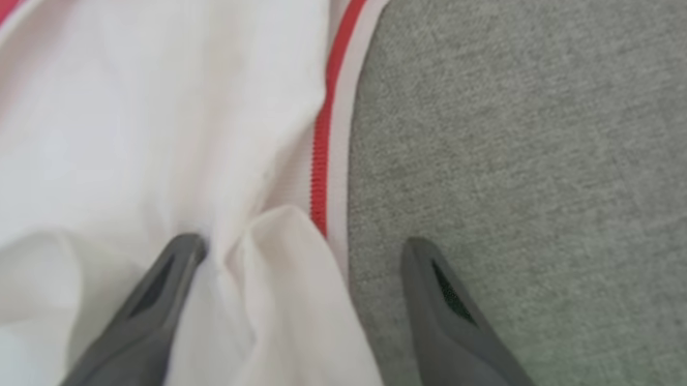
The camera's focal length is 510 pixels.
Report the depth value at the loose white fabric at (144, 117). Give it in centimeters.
Roughly 10.2 centimeters.

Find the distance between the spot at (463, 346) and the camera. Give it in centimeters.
The camera is 7.9 centimeters from the spot at (463, 346).

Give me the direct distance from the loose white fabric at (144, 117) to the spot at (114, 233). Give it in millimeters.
25 millimeters or so.

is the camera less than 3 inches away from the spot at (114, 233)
no

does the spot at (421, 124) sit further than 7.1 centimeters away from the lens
yes

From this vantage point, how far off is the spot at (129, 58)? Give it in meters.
Depth: 0.103 meters.

